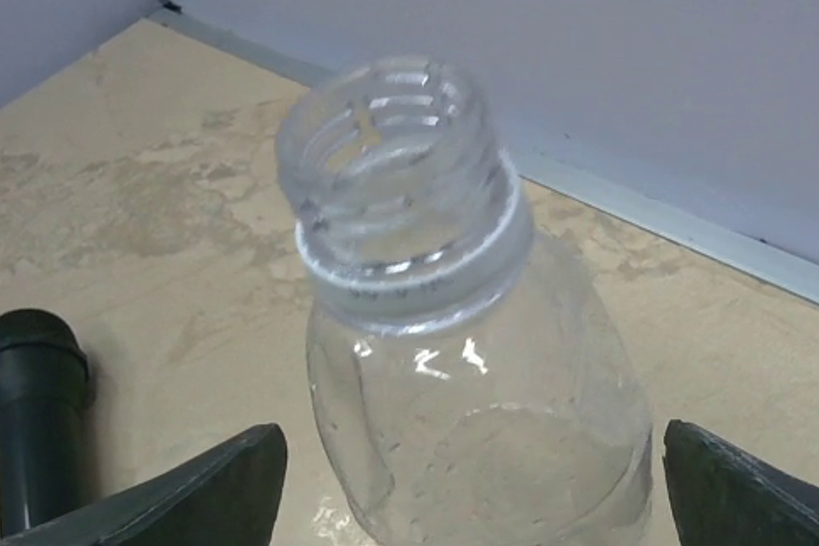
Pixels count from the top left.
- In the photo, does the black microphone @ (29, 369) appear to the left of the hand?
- Yes.
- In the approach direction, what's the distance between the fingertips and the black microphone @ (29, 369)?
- Approximately 113 mm.
